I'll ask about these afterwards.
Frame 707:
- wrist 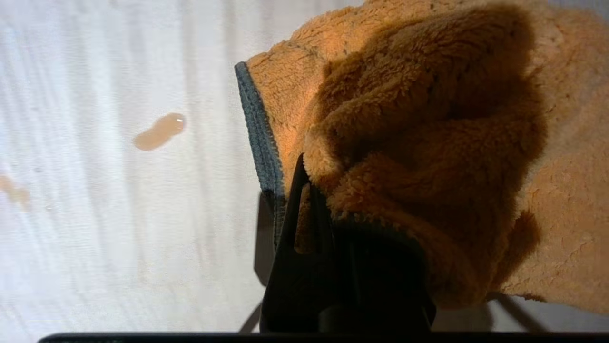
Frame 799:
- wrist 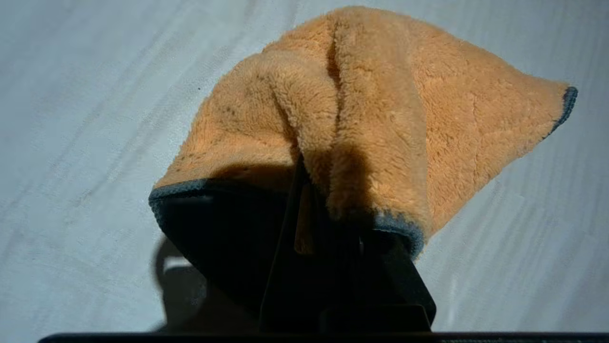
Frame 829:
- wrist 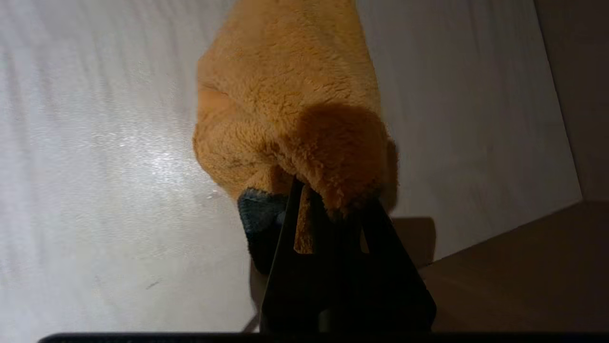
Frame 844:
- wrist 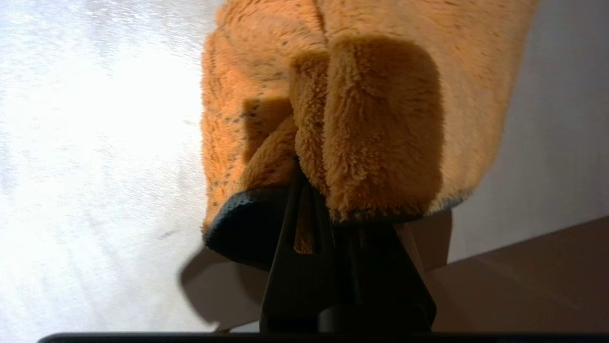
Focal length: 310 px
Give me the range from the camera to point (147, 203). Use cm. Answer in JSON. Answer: {"value_cm": 12.9}
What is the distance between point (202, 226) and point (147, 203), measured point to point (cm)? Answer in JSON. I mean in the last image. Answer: {"value_cm": 2.5}
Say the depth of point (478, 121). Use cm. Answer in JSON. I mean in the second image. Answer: {"value_cm": 15.1}
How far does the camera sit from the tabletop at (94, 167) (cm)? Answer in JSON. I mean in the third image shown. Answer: {"value_cm": 17.9}
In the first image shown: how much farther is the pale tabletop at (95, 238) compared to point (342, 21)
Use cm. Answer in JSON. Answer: {"value_cm": 4.5}
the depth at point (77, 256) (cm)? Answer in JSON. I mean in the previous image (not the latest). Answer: {"value_cm": 17.7}
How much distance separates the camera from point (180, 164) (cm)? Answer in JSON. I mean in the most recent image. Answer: {"value_cm": 12.9}
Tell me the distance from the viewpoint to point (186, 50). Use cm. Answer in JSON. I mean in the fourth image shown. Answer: {"value_cm": 12.3}
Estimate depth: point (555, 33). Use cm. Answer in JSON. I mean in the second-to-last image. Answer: {"value_cm": 21.7}
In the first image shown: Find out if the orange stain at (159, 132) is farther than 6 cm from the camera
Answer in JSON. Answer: {"value": true}
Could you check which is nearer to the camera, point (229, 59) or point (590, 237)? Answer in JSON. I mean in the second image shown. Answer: {"value": "point (229, 59)"}
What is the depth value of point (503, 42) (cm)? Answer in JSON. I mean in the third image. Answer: {"value_cm": 22.5}
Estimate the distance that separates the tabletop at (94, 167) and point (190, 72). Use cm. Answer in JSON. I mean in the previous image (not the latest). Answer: {"value_cm": 8.0}
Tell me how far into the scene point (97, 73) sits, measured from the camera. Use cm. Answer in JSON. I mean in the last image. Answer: {"value_cm": 11.8}
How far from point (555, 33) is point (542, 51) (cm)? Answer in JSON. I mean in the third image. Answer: {"value_cm": 1.6}
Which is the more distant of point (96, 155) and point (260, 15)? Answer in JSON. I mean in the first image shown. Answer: {"value": "point (96, 155)"}
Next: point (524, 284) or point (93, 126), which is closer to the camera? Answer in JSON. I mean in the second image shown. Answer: {"value": "point (93, 126)"}
